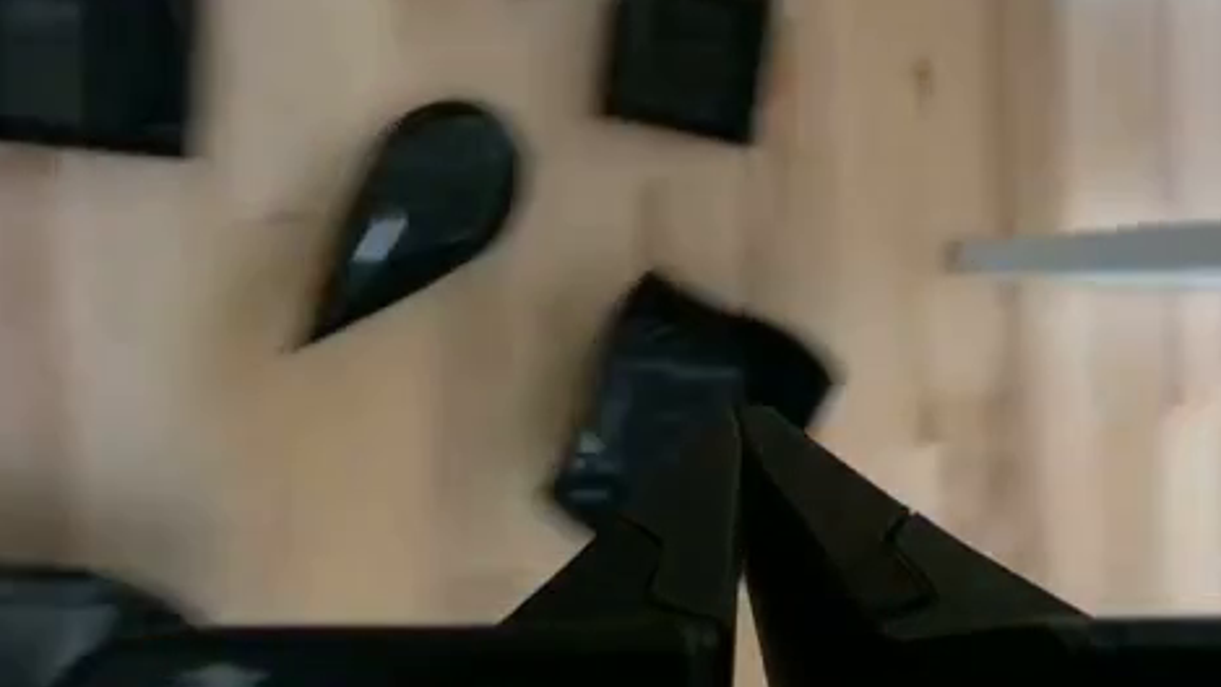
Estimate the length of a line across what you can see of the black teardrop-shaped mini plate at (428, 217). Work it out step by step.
Actual span ≈ 4.0 cm
Opposite edges: (353, 207), (472, 259)
Span in the image = √((472 − 353)² + (259 − 207)²) = 130 px
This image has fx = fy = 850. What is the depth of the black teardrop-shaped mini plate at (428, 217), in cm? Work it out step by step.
Distance = focal length × actual span ÷ span in the image = 850 × 4.0 ÷ 130 = 26.2 cm
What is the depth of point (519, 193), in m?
0.292
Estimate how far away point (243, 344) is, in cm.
26.4
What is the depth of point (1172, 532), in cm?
42.1
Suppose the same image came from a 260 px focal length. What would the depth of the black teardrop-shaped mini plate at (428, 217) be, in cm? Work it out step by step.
Distance = focal length × actual span ÷ span in the image = 260 × 4.0 ÷ 130 = 8.0 cm
